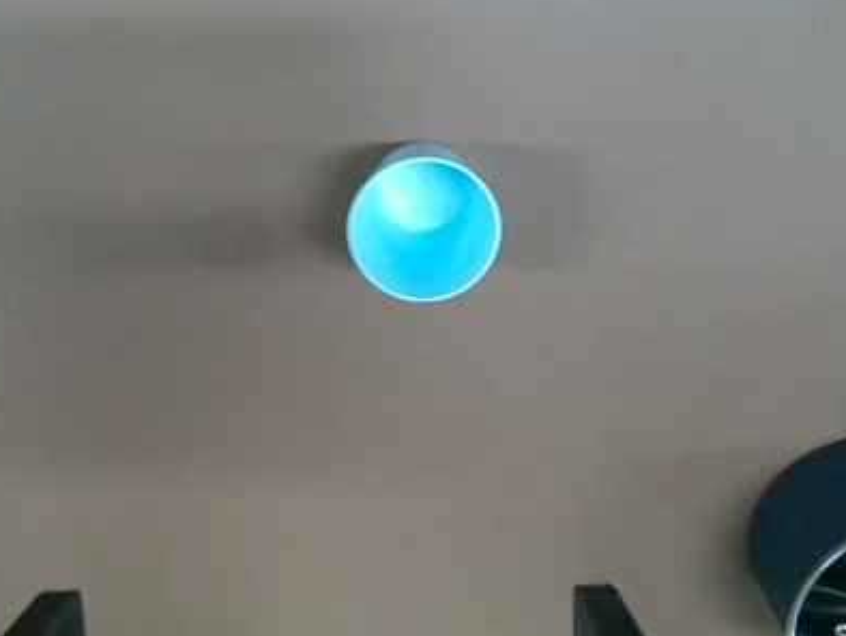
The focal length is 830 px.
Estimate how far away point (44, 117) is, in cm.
48.2
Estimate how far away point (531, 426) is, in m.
0.557
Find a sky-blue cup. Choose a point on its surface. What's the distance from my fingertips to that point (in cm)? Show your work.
Where the fingertips would meet: pixel (332, 598), depth ~ 16.4 cm
Sky-blue cup: pixel (421, 228), depth ~ 49.3 cm
Forward = object depth - fingertip depth = 49.3 - 16.4 = 32.9 cm
Right of the fingertips ~ 3.1 cm
Down from the fingertips ~ -9.9 cm
Straight-line distance = sqrt(forward**2 + right**2 + down**2) = sqrt(32.9**2 + 3.1**2 + (-9.9)**2) = 34.5 cm
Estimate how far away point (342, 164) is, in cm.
48.9
